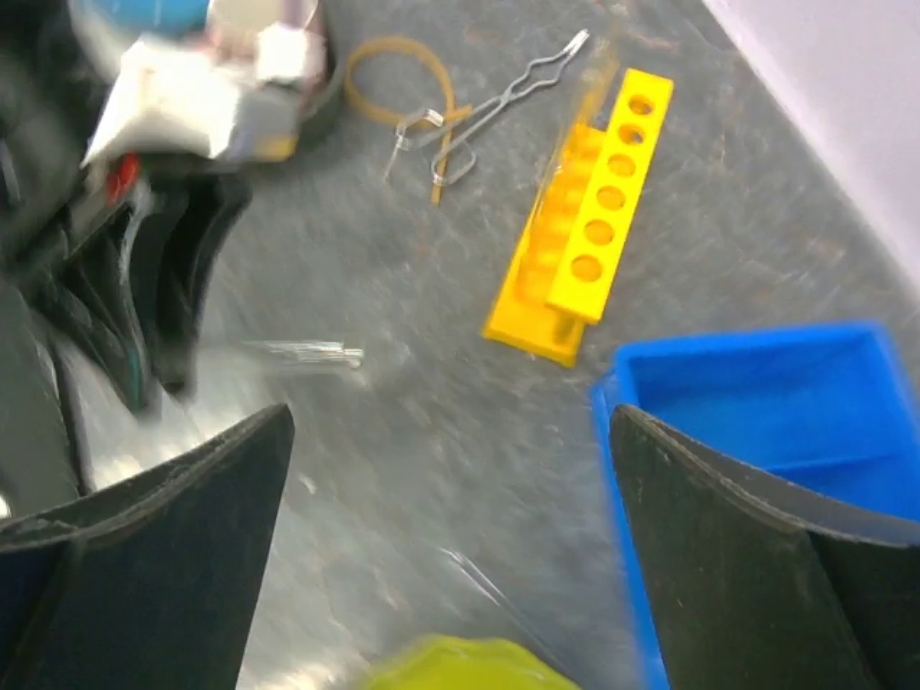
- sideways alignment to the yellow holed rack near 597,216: Right: 10cm.
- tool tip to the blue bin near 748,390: 39cm.
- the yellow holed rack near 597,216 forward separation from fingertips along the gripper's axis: 25cm.
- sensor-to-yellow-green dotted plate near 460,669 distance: 37cm.
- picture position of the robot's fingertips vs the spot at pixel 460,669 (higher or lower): Higher.
